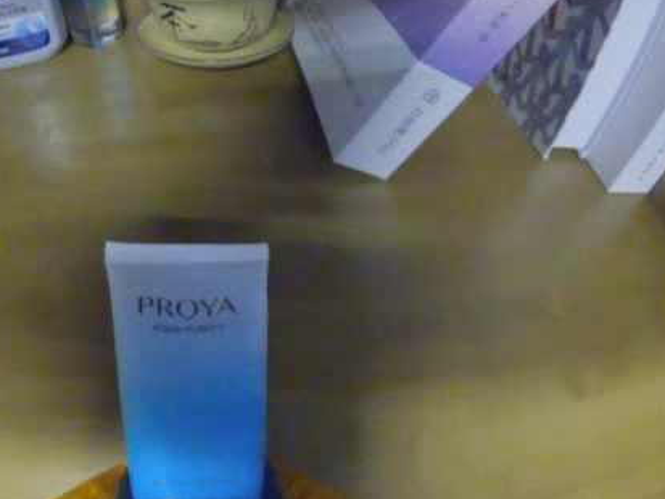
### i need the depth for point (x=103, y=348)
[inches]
6.3in.

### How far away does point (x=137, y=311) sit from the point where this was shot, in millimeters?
98mm.

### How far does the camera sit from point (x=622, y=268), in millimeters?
221mm.

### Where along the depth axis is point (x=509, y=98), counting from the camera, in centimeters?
28.0cm.

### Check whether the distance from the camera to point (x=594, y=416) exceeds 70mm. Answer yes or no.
Yes.

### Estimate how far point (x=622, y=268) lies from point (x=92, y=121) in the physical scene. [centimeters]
27.2cm.

